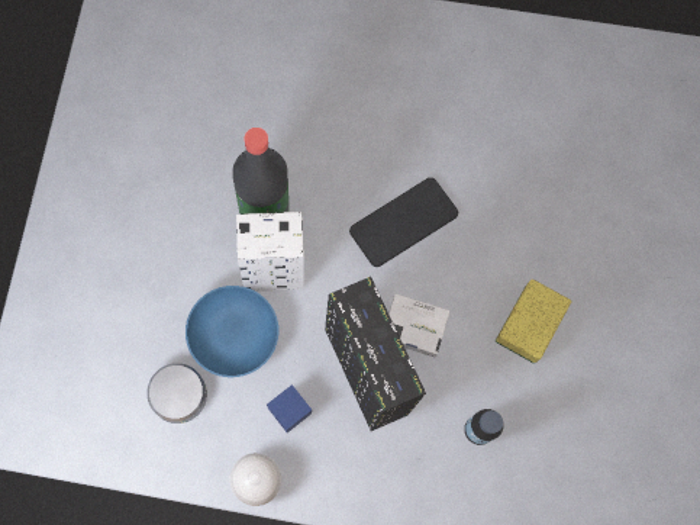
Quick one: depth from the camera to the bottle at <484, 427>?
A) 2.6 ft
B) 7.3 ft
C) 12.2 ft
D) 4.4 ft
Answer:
D)
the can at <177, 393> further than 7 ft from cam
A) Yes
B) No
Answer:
B)
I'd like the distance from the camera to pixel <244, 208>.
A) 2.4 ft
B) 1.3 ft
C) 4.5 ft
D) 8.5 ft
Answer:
C)
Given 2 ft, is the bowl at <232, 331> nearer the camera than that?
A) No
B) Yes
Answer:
A)
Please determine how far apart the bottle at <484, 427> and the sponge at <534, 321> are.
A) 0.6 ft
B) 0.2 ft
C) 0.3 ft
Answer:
A)
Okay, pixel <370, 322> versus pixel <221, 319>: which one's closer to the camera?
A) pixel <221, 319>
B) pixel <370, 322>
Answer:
B)
